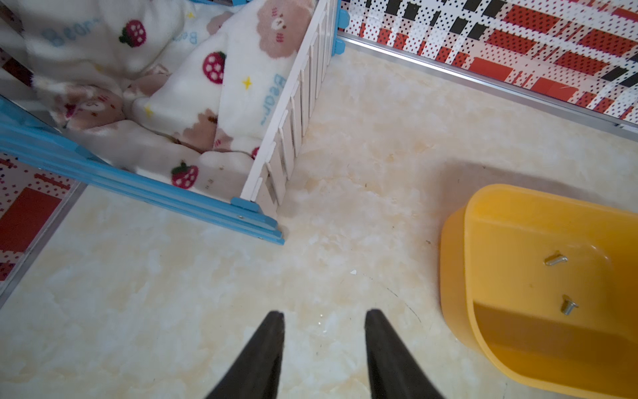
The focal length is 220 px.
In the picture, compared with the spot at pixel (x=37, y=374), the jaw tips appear higher.
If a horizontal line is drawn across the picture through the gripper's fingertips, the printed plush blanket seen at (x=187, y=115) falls above it.
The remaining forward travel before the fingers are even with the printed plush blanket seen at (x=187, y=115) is 19.4 centimetres.
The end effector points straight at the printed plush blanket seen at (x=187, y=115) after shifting 14.8 centimetres left and 5.2 centimetres up.
